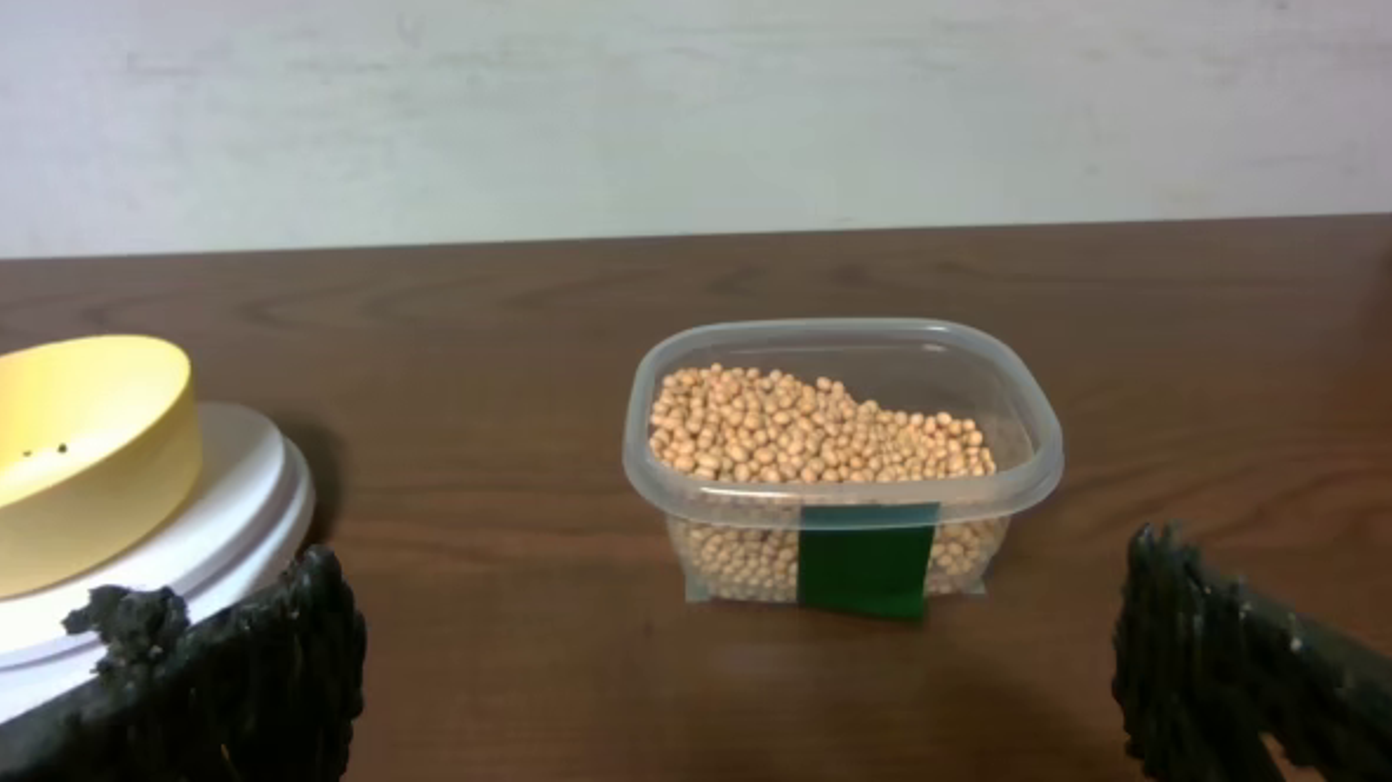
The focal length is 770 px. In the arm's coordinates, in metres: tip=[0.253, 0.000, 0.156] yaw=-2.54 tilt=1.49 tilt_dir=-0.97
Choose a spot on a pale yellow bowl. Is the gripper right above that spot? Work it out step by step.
Pale yellow bowl: at (100, 420)
Going straight down, the gripper lands: below the picture
Error right in the picture: about -0.271 m
Error up in the picture: about 0.199 m
Picture right, in the arm's axes = (cos(yaw), sin(yaw)) = (cos(-2.54), sin(-2.54)) = (-0.824, -0.566)
Picture up, in the arm's axes = (-sin(yaw), cos(yaw)) = (0.566, -0.824)
Move = error right * picture right + error up * picture up = -0.271 * (-0.824, -0.566) + 0.199 * (0.566, -0.824) = (0.336, -0.011) m
New position = tip + move = (0.253, 0.000) + (0.336, -0.011) = (0.589, -0.011) m
Length of the move = sqrt(0.336^2 + (-0.011)^2) = 0.336 m
Lined up (within 0.02 m)? 0.336 >= 0.02, so no
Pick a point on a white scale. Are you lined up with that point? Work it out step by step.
White scale: at (215, 554)
Going straight down, the gripper lands: below the picture
Error right in the picture: about -0.196 m
Error up in the picture: about 0.143 m
Picture right, in the arm's axes = (cos(yaw), sin(yaw)) = (cos(-2.54), sin(-2.54)) = (-0.824, -0.566)
Picture up, in the arm's axes = (-sin(yaw), cos(yaw)) = (0.566, -0.824)
Move = error right * picture right + error up * picture up = -0.196 * (-0.824, -0.566) + 0.143 * (0.566, -0.824) = (0.242, -0.007) m
New position = tip + move = (0.253, 0.000) + (0.242, -0.007) = (0.495, -0.007) m
Length of the move = sqrt(0.242^2 + (-0.007)^2) = 0.242 m
Lined up (within 0.02 m)? 0.242 >= 0.02, so no
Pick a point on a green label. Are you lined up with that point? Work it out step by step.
Green label: at (863, 566)
Going straight down, the gripper lands: below the picture
Error right in the picture: about 0.043 m
Error up in the picture: about 0.133 m
Picture right, in the arm's axes = (cos(yaw), sin(yaw)) = (cos(-2.54), sin(-2.54)) = (-0.824, -0.566)
Picture up, in the arm's axes = (-sin(yaw), cos(yaw)) = (0.566, -0.824)
Move = error right * picture right + error up * picture up = 0.043 * (-0.824, -0.566) + 0.133 * (0.566, -0.824) = (0.040, -0.134) m
New position = tip + move = (0.253, 0.000) + (0.040, -0.134) = (0.293, -0.134) m
Length of the move = sqrt(0.040^2 + (-0.134)^2) = 0.140 m
Lined up (within 0.02 m)? 0.140 >= 0.02, so no
